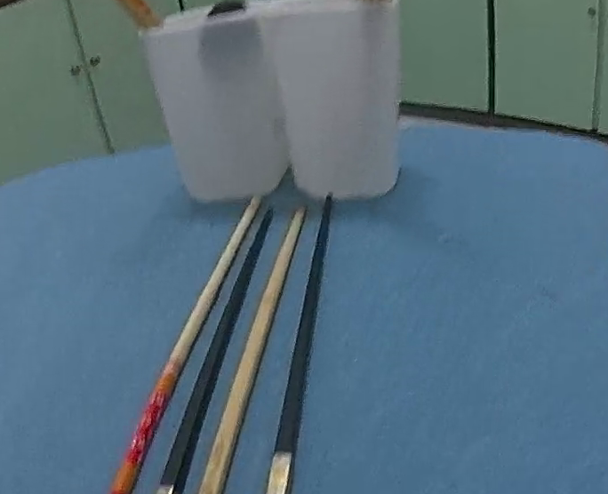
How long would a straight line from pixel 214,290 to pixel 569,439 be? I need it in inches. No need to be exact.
Close to 7 in.
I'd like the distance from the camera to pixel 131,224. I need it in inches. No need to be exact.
Close to 14 in.
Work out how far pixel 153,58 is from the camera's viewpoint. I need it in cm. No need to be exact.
It's about 31 cm away.
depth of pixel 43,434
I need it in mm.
Around 207 mm.
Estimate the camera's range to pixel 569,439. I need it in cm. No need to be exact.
Estimated at 17 cm.
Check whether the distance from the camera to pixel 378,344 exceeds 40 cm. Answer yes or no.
No
